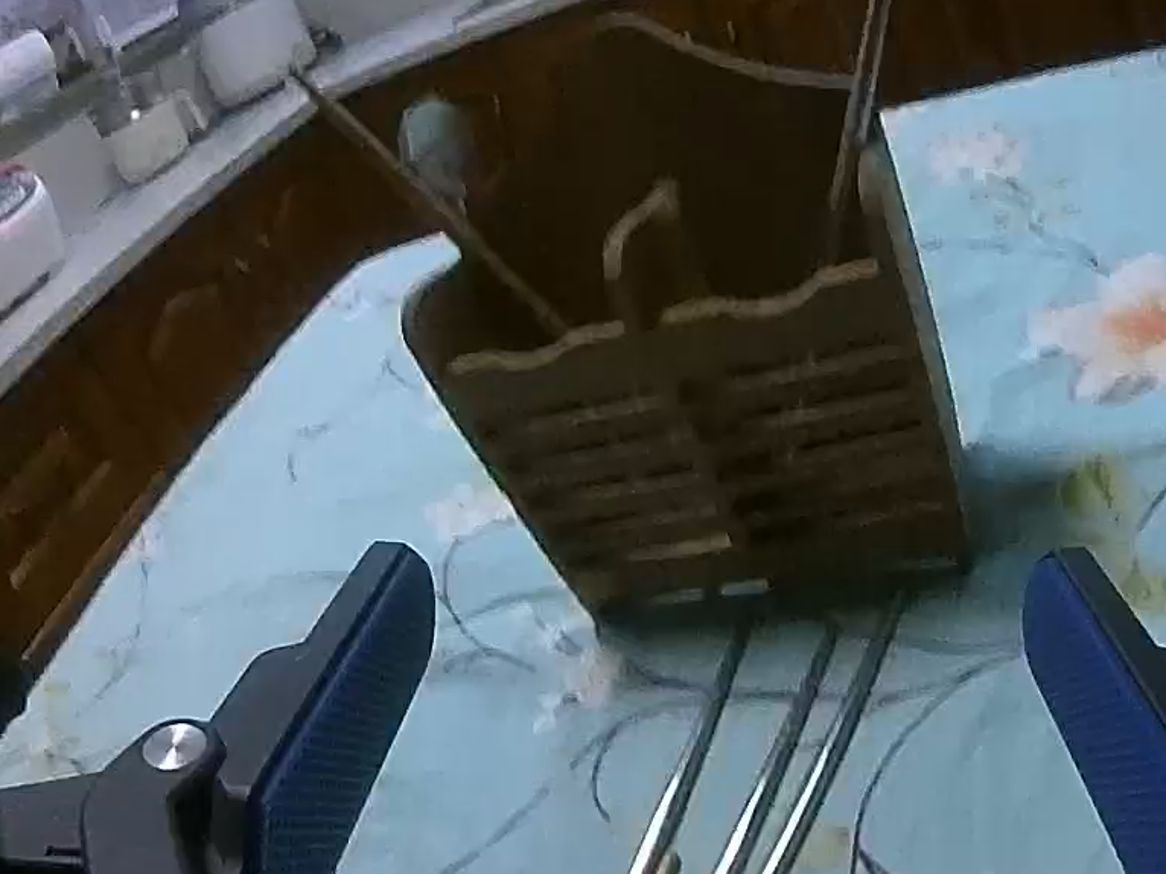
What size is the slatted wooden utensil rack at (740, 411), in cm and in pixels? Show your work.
Real size ≈ 19.1 cm
Edges: (609, 19), (722, 590)
Size in pixels = √((722 - 609)² + (590 - 19)²) = 582 px
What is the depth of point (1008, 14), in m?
1.312
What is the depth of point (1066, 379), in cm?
34.6
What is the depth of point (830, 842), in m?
0.223
